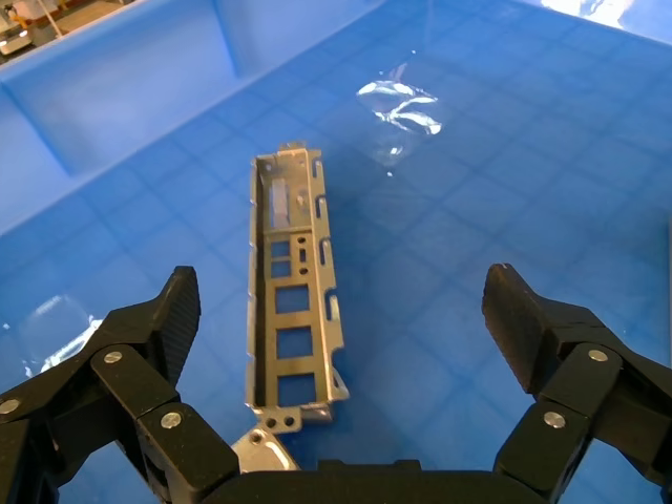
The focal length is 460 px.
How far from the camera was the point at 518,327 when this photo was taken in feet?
0.45

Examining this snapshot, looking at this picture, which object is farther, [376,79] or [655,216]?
[376,79]

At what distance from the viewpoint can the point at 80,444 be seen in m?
0.10

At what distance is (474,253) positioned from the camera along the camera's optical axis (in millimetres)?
296

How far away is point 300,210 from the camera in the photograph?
0.999 feet

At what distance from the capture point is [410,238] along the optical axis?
308mm

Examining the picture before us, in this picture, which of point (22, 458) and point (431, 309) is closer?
point (22, 458)

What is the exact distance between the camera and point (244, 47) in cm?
41.1

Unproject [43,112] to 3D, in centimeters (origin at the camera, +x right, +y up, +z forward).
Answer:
(-21.7, 10.3, 32.7)

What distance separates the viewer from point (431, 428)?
233mm

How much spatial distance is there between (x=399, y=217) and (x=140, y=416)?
253mm

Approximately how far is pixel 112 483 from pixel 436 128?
32.8 cm

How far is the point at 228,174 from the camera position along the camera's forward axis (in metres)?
0.36

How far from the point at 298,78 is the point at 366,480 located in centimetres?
41.7

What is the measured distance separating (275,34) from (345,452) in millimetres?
367

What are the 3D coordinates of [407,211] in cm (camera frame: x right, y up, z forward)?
(5.0, 2.8, 32.3)

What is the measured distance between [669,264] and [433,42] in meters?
0.29

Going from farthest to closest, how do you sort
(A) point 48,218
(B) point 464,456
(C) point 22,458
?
1. (A) point 48,218
2. (B) point 464,456
3. (C) point 22,458

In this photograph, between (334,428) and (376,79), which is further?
(376,79)

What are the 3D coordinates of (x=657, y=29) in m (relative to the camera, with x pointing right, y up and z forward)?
(0.276, 0.191, 0.406)

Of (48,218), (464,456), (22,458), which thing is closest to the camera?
(22,458)

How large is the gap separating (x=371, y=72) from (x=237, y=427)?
330 mm

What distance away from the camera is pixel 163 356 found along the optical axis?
0.12 m
